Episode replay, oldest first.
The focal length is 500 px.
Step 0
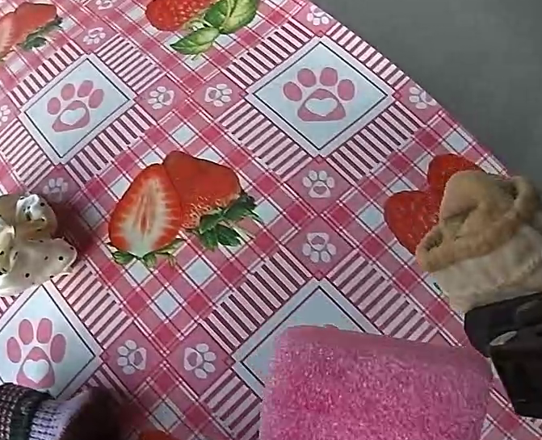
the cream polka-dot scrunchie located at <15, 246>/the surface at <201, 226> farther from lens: The surface at <201, 226>.
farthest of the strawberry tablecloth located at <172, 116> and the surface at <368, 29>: The surface at <368, 29>.
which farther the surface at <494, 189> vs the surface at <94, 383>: The surface at <94, 383>.
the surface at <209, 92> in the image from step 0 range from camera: 33.9cm.
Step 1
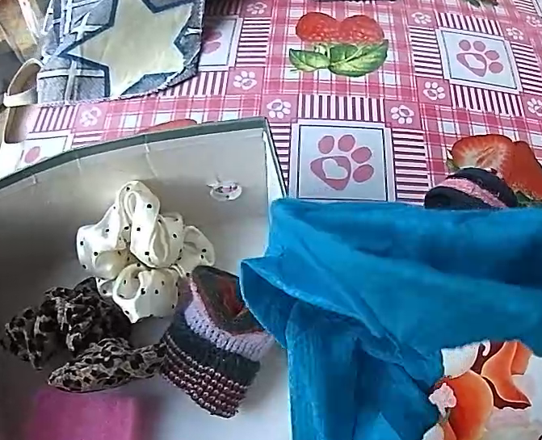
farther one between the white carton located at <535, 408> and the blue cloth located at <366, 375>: The white carton.
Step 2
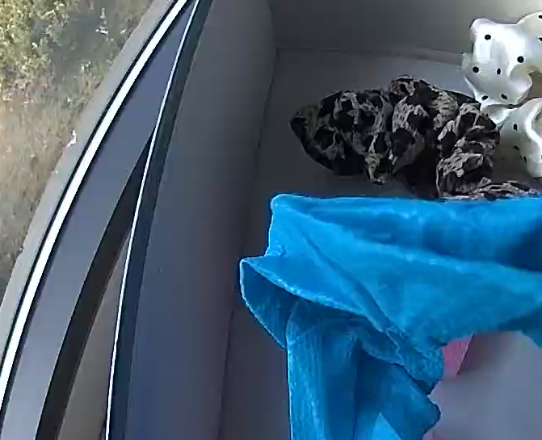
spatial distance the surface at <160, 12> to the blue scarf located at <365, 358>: 76.2cm.
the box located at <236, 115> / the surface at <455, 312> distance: 12.3cm.
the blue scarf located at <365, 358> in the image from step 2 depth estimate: 9.2cm.
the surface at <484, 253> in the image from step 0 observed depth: 14.6cm.
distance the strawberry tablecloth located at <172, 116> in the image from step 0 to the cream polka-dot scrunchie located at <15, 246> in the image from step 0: 13.5cm.
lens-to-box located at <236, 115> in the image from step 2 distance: 17.7cm.
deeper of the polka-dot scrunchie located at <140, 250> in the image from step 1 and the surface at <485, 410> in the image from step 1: The polka-dot scrunchie located at <140, 250> in the image from step 1.
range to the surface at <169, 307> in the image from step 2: 12.6cm.
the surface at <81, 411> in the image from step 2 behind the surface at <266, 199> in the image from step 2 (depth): 44.1cm.
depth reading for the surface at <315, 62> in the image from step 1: 40.1cm.
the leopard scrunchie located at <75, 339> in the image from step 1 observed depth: 24.6cm.
